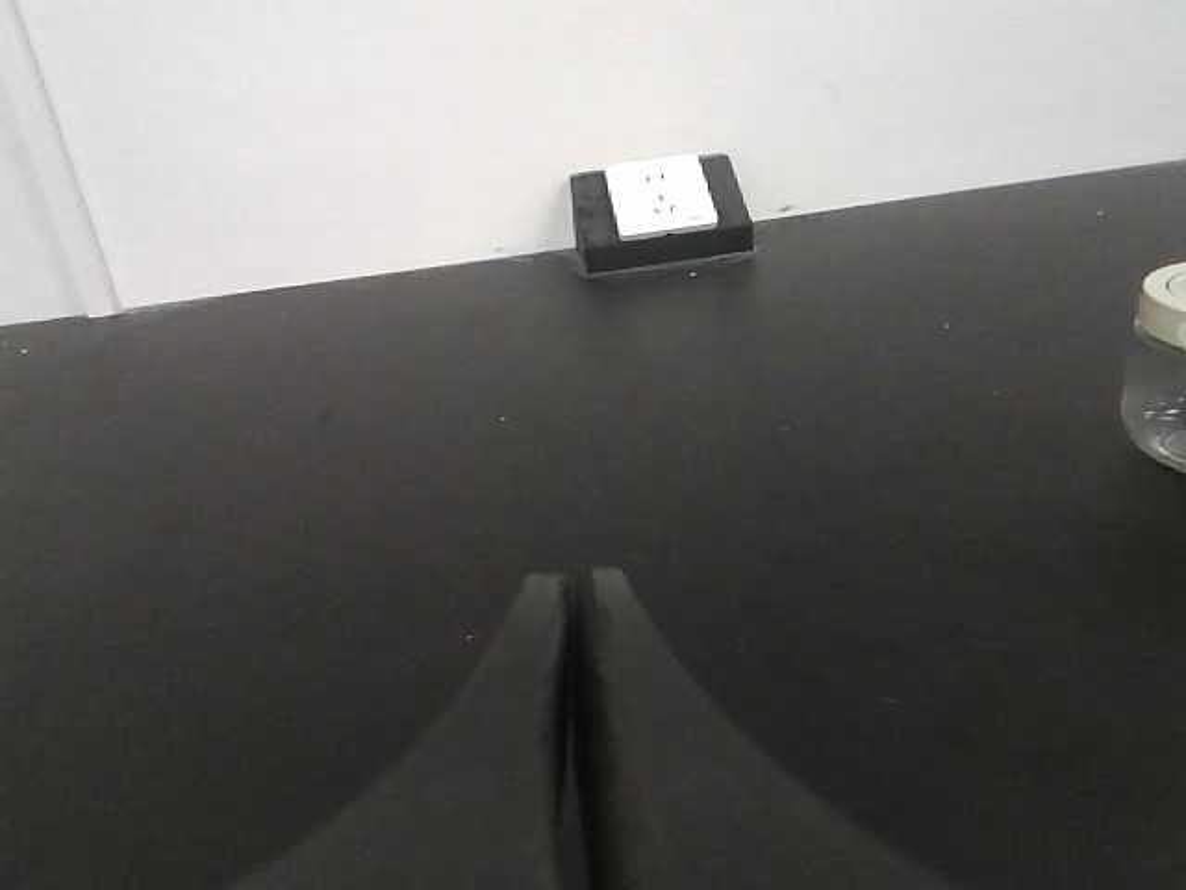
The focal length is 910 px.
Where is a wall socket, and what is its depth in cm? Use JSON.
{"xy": [660, 195], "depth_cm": 80.8}
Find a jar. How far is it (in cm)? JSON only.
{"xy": [1155, 375], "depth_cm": 40.9}
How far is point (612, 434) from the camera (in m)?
0.52
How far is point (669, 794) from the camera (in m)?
0.07
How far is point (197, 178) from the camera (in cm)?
80.3
